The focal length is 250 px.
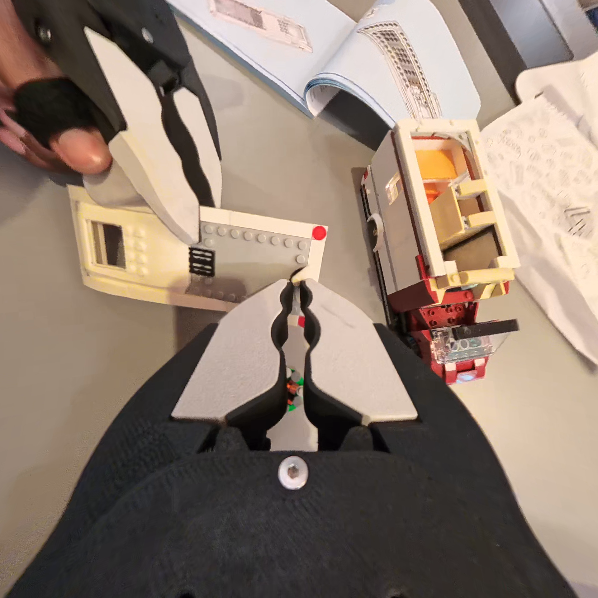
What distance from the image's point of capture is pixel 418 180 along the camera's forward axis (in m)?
0.17

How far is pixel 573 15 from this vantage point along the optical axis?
0.34 m

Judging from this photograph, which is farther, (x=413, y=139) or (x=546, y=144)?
(x=546, y=144)

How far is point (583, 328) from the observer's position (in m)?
0.23

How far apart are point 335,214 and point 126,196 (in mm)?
158

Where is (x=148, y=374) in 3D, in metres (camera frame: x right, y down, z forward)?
(-0.108, 0.054, 0.180)

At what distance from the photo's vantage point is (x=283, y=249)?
0.15 m

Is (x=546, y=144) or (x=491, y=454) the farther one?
(x=546, y=144)

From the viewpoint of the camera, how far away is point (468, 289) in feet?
0.61

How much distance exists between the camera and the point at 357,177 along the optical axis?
0.783 feet

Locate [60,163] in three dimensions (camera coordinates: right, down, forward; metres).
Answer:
(-0.155, -0.089, 0.163)

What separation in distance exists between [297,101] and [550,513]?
1.380 ft

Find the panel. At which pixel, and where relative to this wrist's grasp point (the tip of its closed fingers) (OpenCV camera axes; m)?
(252, 255), offset (-0.027, -0.017, 0.005)

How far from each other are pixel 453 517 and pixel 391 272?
17.5cm

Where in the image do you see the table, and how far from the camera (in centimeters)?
(81, 356), 17.6 centimeters

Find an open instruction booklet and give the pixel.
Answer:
(323, 48)

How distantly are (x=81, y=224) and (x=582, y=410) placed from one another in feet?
1.40

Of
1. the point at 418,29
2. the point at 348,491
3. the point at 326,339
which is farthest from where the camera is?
the point at 418,29

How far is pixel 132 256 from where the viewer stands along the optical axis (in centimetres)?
15.9

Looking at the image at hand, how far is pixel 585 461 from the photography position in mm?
221

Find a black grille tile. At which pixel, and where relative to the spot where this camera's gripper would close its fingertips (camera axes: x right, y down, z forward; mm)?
[201,261], offset (-58, -14, 9)
